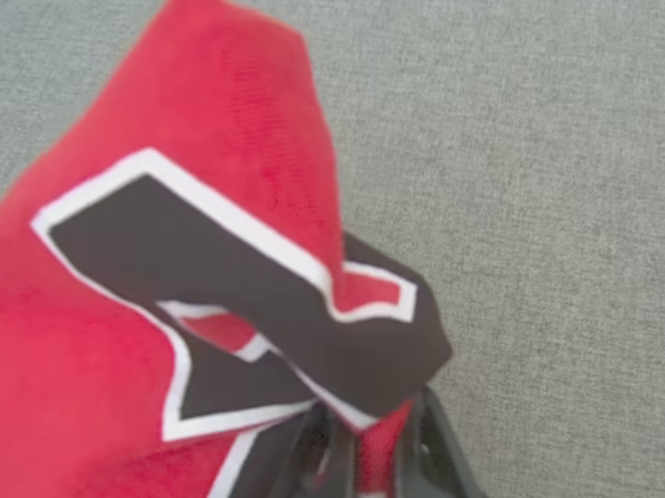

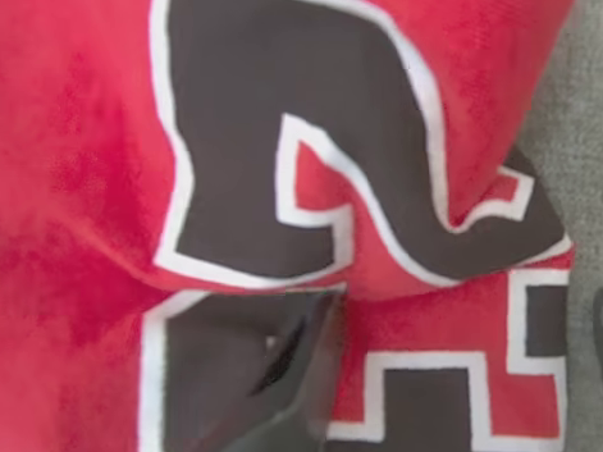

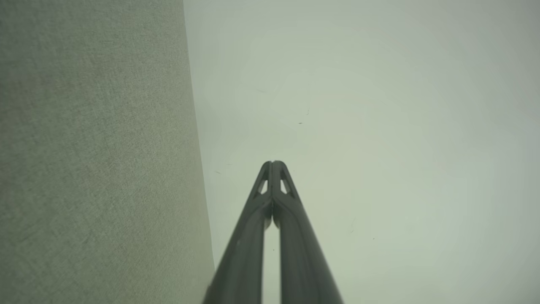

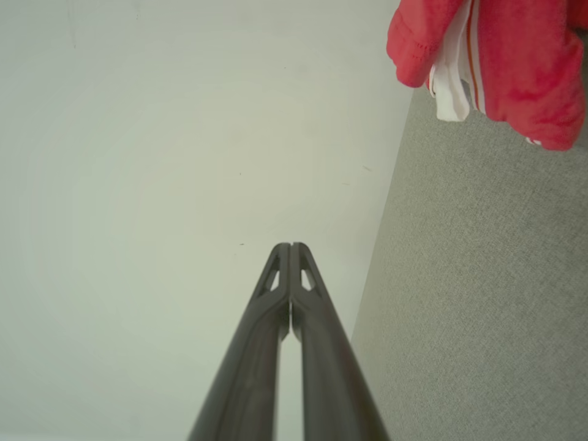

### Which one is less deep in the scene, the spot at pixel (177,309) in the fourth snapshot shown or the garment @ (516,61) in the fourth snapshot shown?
the garment @ (516,61) in the fourth snapshot shown

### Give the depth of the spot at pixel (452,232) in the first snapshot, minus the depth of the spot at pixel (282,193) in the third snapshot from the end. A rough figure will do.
13 cm

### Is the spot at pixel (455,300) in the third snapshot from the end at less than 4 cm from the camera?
no

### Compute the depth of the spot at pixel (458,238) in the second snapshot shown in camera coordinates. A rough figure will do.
8 cm

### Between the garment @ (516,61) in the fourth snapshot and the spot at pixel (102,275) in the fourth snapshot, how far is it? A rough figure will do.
66 cm

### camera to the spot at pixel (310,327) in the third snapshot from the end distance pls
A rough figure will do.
9 cm

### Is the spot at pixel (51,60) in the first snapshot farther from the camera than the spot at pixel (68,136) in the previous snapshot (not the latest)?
yes

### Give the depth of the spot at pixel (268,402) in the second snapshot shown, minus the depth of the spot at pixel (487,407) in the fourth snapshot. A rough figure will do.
-12 cm

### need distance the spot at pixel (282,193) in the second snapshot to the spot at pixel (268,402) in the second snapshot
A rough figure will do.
3 cm

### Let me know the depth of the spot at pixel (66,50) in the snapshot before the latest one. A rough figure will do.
12 cm

